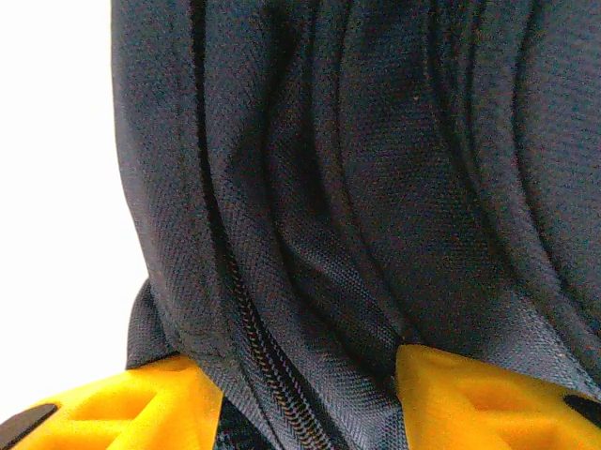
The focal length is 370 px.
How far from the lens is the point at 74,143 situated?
0.10m

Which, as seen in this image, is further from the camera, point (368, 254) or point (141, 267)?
point (141, 267)

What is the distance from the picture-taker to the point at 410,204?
7.7 cm

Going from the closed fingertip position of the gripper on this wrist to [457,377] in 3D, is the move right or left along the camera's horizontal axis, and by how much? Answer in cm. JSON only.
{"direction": "right", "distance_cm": 2.9}

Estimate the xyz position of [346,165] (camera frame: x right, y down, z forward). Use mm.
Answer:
(9, -12, 76)

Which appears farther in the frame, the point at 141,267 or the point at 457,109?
the point at 141,267

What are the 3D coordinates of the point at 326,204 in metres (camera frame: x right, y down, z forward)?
(0.005, -0.004, 0.079)

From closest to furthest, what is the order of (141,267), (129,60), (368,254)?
(129,60), (368,254), (141,267)

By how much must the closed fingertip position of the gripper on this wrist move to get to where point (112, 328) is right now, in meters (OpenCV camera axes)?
(-0.068, 0.003, 0.035)

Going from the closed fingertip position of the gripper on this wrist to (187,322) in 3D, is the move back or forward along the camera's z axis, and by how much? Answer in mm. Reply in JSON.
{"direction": "back", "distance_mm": 22}

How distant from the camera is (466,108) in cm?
6.7

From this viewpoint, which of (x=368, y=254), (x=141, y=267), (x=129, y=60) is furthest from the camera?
(x=141, y=267)

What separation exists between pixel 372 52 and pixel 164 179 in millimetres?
46

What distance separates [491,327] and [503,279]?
1.2 centimetres

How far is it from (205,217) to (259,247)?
12mm

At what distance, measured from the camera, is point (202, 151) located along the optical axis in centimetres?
6.5

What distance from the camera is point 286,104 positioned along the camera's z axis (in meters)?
0.07

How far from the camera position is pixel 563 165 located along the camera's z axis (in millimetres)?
61

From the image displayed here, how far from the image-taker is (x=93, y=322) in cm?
12.6

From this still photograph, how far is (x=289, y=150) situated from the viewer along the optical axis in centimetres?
7.6

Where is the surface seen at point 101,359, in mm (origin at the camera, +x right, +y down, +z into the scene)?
(-73, 50, 134)

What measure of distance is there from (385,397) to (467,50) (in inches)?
2.88

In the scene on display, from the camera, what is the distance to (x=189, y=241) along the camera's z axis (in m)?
0.07

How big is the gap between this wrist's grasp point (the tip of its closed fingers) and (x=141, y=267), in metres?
0.06
